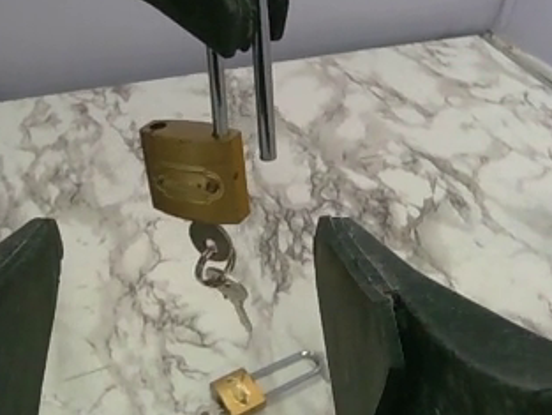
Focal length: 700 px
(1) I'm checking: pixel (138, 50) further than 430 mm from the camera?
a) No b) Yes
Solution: b
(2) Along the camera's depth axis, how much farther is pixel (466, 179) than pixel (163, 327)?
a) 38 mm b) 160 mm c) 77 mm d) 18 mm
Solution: b
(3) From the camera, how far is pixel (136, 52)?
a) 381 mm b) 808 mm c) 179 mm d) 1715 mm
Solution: b
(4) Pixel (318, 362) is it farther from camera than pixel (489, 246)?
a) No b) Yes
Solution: a
